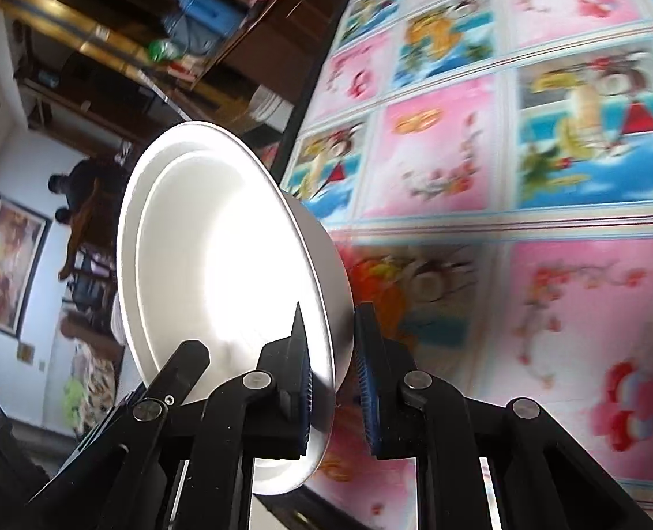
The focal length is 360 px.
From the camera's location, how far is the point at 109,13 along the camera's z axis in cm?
136.5

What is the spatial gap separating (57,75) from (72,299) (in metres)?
2.70

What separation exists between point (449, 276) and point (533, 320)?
6.6cm

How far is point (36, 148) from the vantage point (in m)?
3.46

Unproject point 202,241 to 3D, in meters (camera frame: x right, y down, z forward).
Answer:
(-0.062, -0.011, 0.170)

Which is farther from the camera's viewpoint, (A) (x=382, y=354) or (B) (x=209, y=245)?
(B) (x=209, y=245)

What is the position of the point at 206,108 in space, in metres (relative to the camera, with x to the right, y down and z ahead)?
(-0.778, -0.991, 2.034)

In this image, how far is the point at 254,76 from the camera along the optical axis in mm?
1561

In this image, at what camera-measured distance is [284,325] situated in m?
0.15

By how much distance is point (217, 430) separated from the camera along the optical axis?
6.4 cm

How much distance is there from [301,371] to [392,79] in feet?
1.11

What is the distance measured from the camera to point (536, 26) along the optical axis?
20.5cm

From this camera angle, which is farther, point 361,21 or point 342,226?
point 361,21

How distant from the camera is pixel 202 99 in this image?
6.479 feet

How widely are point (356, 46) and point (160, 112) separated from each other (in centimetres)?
408.5

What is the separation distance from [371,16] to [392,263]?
38.7cm

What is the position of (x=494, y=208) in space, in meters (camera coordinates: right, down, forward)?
(0.108, -0.035, 0.208)

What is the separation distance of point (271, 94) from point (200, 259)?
1844 mm

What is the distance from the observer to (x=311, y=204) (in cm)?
36.7

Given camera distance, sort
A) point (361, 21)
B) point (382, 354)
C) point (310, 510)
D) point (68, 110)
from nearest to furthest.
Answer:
point (382, 354) → point (310, 510) → point (361, 21) → point (68, 110)

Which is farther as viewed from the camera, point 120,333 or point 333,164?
point 120,333

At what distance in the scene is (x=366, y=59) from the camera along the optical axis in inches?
15.18

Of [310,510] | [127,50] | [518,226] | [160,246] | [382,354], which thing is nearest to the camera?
[382,354]
